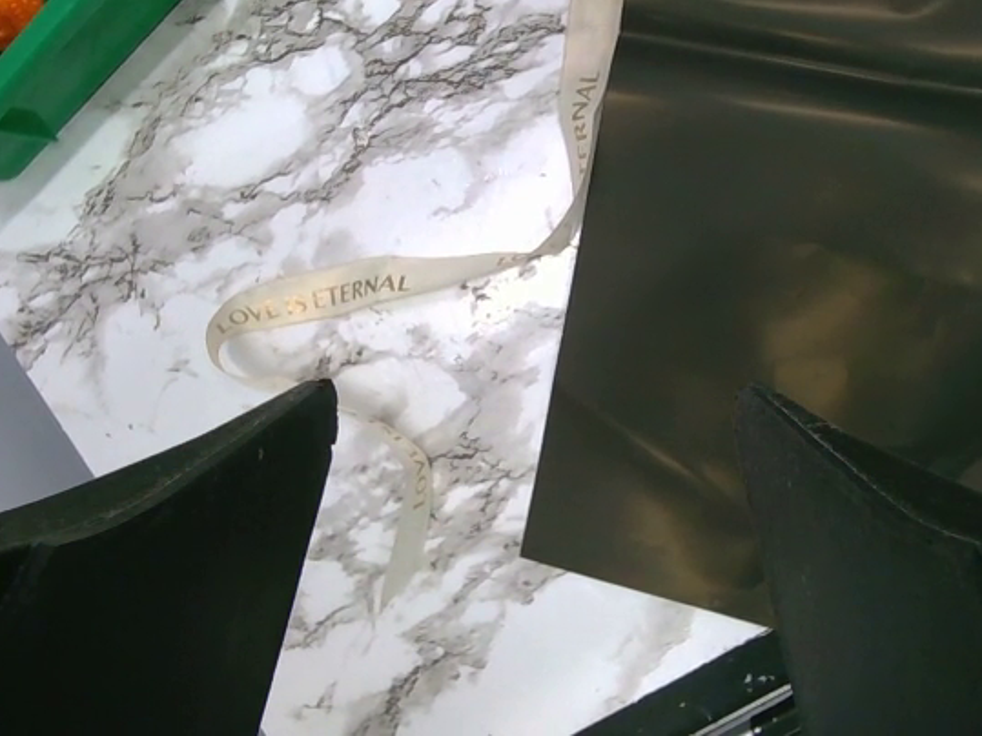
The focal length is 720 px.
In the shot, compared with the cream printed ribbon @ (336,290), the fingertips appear lower.
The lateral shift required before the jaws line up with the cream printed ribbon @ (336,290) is 109 millimetres left.
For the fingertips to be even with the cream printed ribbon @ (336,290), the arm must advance 160 millimetres.
